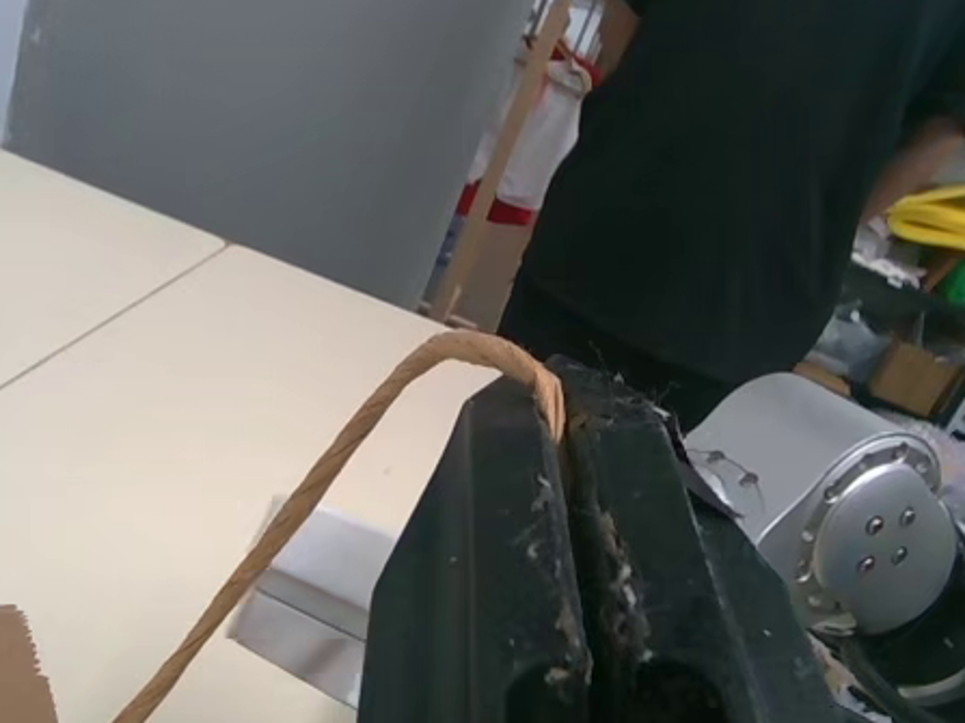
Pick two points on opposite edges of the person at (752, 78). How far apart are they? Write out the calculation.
Actual size ≈ 39.6 cm
Opposite edges: (607, 4), (931, 171)
Size in the image = sqrt((931 - 607)^2 + (171 - 4)^2) = 365 px
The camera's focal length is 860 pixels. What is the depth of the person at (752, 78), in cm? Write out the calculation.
Depth = focal length * actual size / size in the image = 860 * 39.6 / 365 = 93.3 cm
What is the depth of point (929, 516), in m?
0.23
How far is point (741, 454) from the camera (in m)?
0.23
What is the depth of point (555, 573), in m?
0.06
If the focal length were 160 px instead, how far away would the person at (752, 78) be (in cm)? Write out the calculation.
Depth = focal length * actual size / size in the image = 160 * 39.6 / 365 = 17.4 cm
